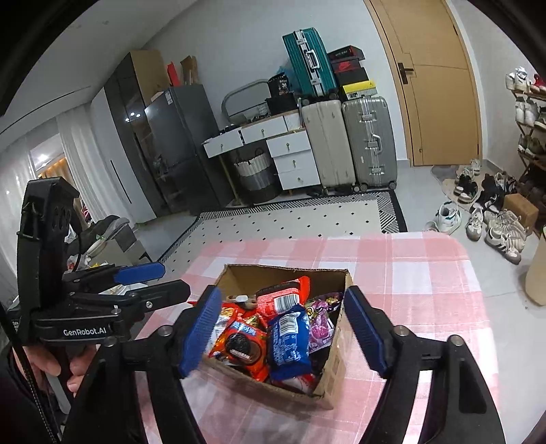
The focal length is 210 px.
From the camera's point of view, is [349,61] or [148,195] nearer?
[349,61]

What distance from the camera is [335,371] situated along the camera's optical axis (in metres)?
0.20

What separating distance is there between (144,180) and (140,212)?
0.70 m

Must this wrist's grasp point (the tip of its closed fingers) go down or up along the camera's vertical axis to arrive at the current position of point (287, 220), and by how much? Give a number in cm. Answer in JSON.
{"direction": "up", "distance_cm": 17.2}

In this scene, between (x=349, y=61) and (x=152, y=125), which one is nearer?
(x=349, y=61)

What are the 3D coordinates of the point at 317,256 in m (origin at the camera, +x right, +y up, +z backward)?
(0.085, -0.051, -0.506)

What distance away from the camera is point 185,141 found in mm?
2103

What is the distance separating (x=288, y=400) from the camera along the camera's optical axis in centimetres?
24.2

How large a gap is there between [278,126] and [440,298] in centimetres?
195.0

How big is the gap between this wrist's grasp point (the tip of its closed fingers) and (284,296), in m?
0.14

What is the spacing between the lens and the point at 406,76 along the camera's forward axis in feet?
4.83

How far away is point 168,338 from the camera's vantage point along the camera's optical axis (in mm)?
65

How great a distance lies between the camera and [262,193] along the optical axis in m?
2.33

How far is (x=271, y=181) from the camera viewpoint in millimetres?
2322

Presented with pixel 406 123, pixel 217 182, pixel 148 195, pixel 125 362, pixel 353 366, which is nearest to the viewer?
pixel 125 362

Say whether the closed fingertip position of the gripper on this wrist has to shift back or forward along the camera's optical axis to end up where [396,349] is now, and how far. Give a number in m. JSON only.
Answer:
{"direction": "back", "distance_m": 0.067}

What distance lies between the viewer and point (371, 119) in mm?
1527

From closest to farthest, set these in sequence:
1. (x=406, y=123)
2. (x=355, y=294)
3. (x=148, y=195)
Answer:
(x=355, y=294), (x=406, y=123), (x=148, y=195)

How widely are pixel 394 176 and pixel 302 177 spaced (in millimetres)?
930

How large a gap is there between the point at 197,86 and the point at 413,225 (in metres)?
2.83

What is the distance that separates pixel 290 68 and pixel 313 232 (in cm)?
171.3

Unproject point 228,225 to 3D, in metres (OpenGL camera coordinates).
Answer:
(-0.560, 0.101, -2.135)

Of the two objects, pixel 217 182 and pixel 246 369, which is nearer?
pixel 246 369

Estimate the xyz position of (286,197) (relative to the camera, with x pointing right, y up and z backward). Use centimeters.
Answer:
(4.3, 42.8, -231.2)

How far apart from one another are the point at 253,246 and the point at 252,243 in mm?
20

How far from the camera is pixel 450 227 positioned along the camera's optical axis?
102.0 cm

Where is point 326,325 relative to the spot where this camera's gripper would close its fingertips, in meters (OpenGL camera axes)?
(0.052, -0.072, -0.103)
